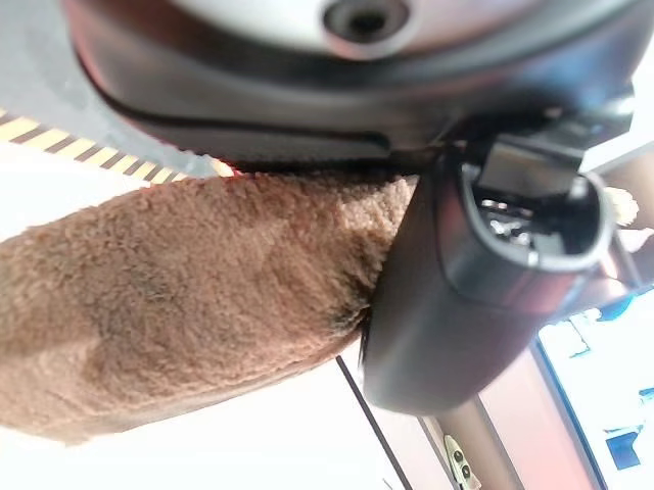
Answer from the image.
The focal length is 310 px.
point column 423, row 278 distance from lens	63 millimeters
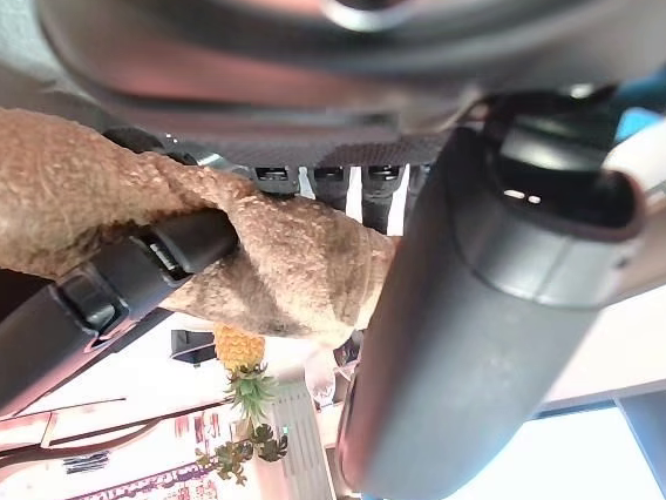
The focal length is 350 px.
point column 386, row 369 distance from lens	80 millimeters
